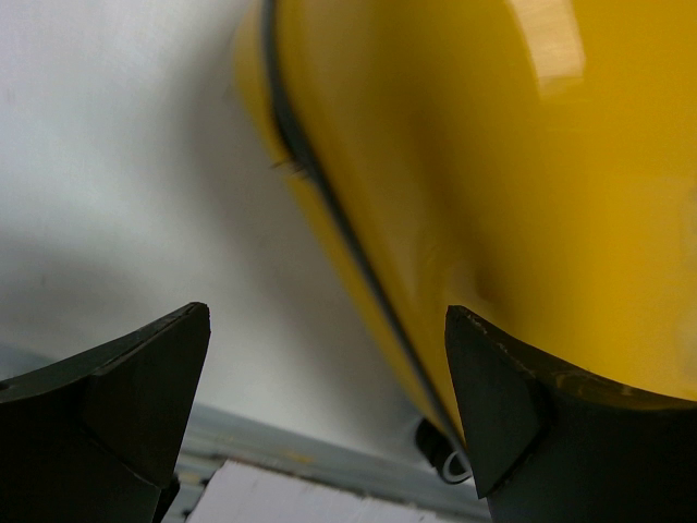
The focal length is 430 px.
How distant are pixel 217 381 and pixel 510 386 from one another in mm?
286

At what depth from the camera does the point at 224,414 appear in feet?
1.133

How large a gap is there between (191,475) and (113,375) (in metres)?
0.303

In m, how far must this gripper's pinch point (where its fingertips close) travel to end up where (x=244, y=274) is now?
0.188

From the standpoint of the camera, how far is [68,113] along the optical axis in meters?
0.250

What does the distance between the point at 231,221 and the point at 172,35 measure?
0.407ft

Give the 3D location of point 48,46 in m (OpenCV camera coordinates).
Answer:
(-0.165, -0.124, 0.239)

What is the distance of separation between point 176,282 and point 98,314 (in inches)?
2.11

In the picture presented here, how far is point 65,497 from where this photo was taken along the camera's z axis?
0.076 m

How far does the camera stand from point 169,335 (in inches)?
4.60

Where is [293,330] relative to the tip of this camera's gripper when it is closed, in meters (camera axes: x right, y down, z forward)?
(-0.034, 0.037, 0.207)

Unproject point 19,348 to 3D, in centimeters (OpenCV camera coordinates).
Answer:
(-20.2, 5.2, 26.6)

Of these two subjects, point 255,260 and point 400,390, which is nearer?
point 255,260

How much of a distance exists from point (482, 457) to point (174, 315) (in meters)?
0.096

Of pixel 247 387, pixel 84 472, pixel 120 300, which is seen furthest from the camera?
pixel 247 387

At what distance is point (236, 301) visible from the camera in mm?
327

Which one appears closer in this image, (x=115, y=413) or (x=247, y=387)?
(x=115, y=413)

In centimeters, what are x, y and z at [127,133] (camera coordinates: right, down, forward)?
(-13.4, -8.3, 26.7)

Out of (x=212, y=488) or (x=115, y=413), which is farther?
(x=212, y=488)

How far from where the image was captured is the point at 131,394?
9.7 cm

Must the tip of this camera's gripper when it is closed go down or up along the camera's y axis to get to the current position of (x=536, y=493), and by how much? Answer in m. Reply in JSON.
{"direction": "down", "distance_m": 0.026}

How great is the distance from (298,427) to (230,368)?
0.092 meters

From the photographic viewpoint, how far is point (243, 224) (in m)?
0.315

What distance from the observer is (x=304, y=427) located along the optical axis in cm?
38.6

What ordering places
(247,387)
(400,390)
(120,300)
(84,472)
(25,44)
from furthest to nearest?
1. (400,390)
2. (247,387)
3. (120,300)
4. (25,44)
5. (84,472)

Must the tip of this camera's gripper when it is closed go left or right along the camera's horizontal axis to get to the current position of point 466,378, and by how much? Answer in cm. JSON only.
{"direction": "right", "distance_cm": 4.2}

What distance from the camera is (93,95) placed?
25.4cm
